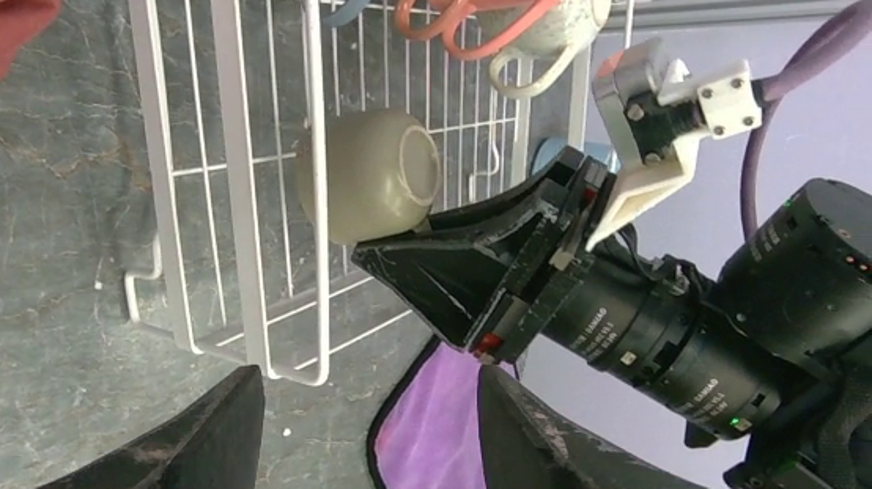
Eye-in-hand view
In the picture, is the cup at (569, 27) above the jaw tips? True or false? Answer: True
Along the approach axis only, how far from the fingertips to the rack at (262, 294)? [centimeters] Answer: 8.8
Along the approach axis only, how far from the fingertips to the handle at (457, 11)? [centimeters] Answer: 27.5
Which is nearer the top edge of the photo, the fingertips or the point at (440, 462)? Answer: The fingertips
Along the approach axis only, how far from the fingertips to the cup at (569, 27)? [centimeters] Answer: 35.8
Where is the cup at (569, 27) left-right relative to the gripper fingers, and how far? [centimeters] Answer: 14.6 right
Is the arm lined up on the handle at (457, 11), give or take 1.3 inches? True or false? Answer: False
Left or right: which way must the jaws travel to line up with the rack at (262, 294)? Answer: left
